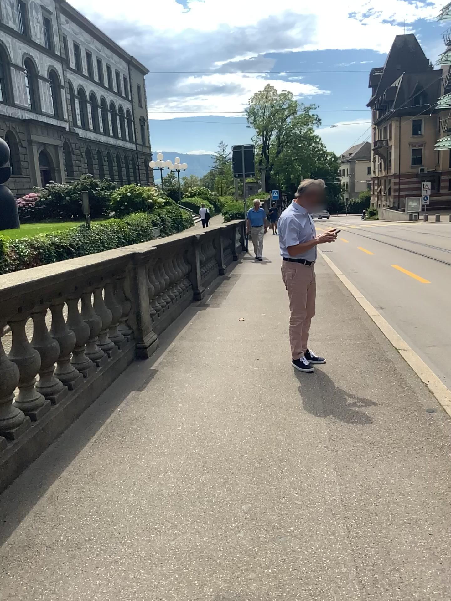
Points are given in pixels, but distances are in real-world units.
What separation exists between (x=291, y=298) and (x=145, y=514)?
8.15 feet

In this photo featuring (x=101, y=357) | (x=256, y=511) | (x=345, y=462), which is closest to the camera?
(x=256, y=511)

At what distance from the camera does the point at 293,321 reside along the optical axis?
177 inches

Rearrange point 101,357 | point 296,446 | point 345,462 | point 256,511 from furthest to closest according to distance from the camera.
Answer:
point 101,357, point 296,446, point 345,462, point 256,511

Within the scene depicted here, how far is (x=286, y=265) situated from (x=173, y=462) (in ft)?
6.95

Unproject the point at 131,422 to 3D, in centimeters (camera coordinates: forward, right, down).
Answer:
(336, -62, 86)

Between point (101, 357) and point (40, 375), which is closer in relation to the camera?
point (40, 375)

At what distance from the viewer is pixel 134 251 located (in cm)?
466

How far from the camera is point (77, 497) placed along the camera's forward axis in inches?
98.1

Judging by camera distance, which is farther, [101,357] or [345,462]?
[101,357]

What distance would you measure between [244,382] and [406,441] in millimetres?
1392

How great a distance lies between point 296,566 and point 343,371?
2423 mm

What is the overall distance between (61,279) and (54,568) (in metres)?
1.77

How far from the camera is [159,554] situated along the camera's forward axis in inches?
82.4

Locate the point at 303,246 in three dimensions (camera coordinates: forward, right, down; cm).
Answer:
(428, 67, -41)

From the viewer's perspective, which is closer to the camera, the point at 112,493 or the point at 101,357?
the point at 112,493

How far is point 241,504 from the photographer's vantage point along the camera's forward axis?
2441 mm

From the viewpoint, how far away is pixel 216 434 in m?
3.18

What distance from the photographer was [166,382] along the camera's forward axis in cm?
409

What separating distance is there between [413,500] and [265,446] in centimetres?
90

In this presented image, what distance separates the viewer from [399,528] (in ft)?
7.34

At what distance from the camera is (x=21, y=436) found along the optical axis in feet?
9.06

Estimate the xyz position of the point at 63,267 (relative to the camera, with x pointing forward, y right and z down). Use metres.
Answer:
(3.27, -1.05, -0.17)
